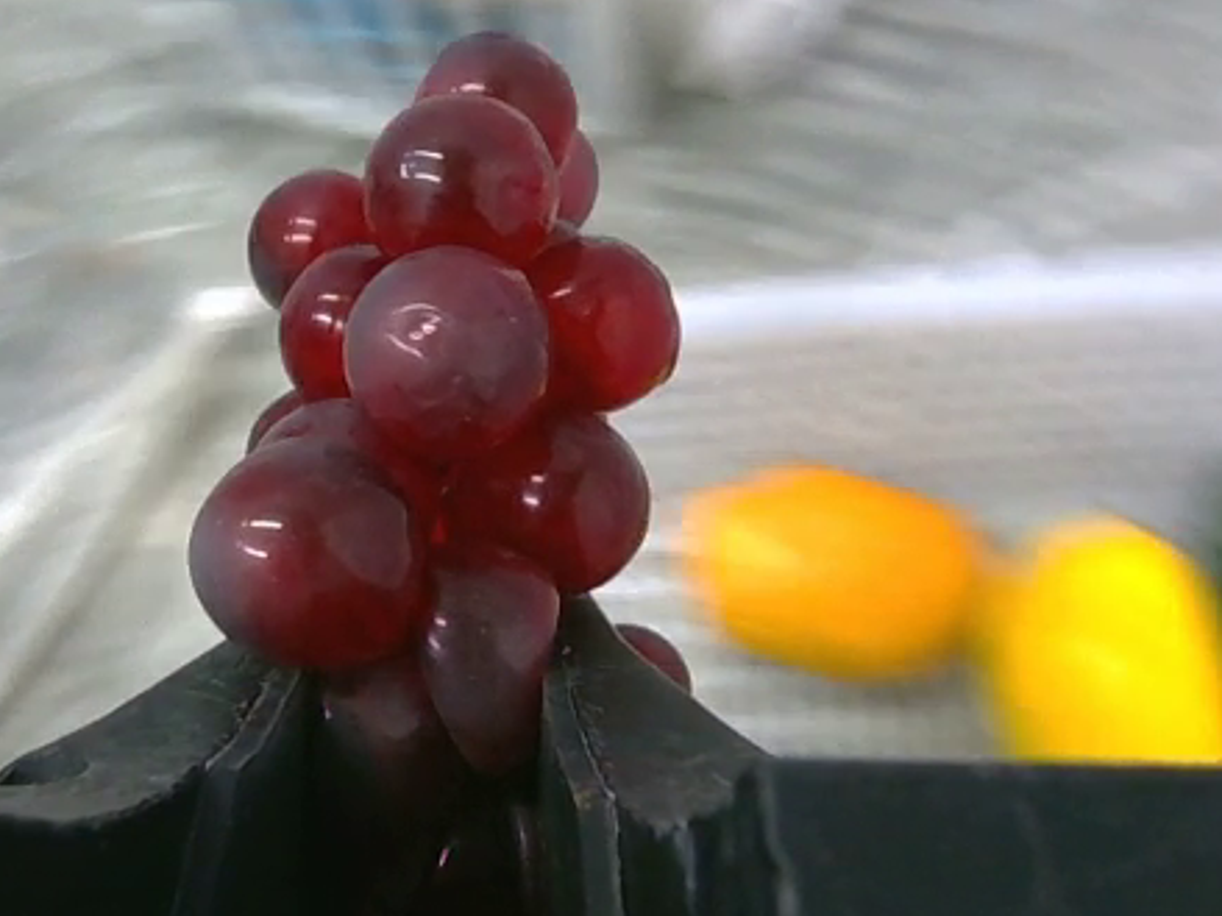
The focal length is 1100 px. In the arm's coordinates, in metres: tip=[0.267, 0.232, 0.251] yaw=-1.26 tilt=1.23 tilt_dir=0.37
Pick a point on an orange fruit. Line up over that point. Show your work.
Orange fruit: at (836, 569)
Spot straight below the gripper: (441, 572)
Error right in the picture ~ 0.076 m
Error up in the picture ~ 0.042 m
Picture right, in the arm's axes = (cos(yaw), sin(yaw)) = (cos(-1.26), sin(-1.26)) = (0.306, -0.952)
Picture up, in the arm's axes = (-sin(yaw), cos(yaw)) = (0.952, 0.306)
Move = error right * picture right + error up * picture up = 0.076 * (0.306, -0.952) + 0.042 * (0.952, 0.306) = (0.063, -0.059) m
New position = tip + move = (0.267, 0.232) + (0.063, -0.059) = (0.330, 0.173) m
Length of the move = sqrt(0.063**2 + (-0.059)**2) = 0.086 m
Lined up before the move (within 0.02 m)? 0.086 >= 0.02, so no
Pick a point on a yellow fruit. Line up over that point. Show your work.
Yellow fruit: at (1114, 644)
Spot straight below the gripper: (441, 572)
Error right in the picture ~ 0.150 m
Error up in the picture ~ 0.017 m, ignoring height (the point only appears below the landing spot because of the viewpoint)
Picture right, in the arm's axes = (cos(yaw), sin(yaw)) = (cos(-1.26), sin(-1.26)) = (0.306, -0.952)
Picture up, in the arm's axes = (-sin(yaw), cos(yaw)) = (0.952, 0.306)
Move = error right * picture right + error up * picture up = 0.150 * (0.306, -0.952) + 0.017 * (0.952, 0.306) = (0.062, -0.138) m
New position = tip + move = (0.267, 0.232) + (0.062, -0.138) = (0.329, 0.094) m
Length of the move = sqrt(0.062**2 + (-0.138)**2) = 0.151 m
Lined up before the move (within 0.02 m)? 0.151 >= 0.02, so no
